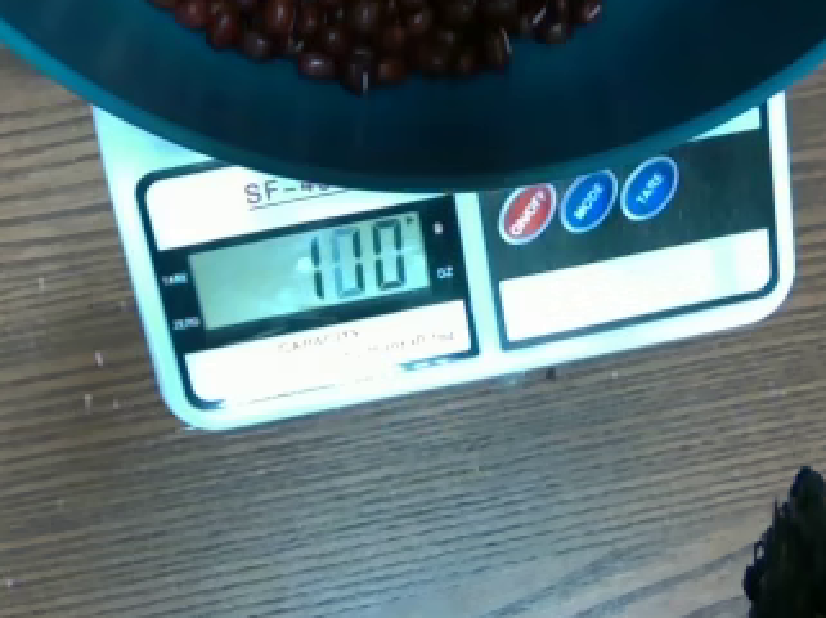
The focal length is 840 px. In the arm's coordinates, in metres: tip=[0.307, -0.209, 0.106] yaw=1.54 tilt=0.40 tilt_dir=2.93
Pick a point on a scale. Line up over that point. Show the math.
Scale: at (333, 299)
Where the gripper would land: (347, 359)
Offset right in the picture ≈ -0.003 m
Offset up in the picture ≈ 0.014 m
Picture right, in the arm's axes = (cos(yaw), sin(yaw)) = (cos(1.54), sin(1.54)) = (0.031, 1.000)
Picture up, in the arm's axes = (-sin(yaw), cos(yaw)) = (-1.000, 0.031)
Move = offset right × picture right + offset up × picture up = -0.003 × (0.031, 1.000) + 0.014 × (-1.000, 0.031) = (-0.014, -0.003) m
Goal = tip + move = (0.307, -0.209) + (-0.014, -0.003) = (0.293, -0.212) m
Distance to move = √((-0.014)² + (-0.003)²) = 0.014 m
Lined up to begin with (within 0.02 m)? 0.014 < 0.02, so yes
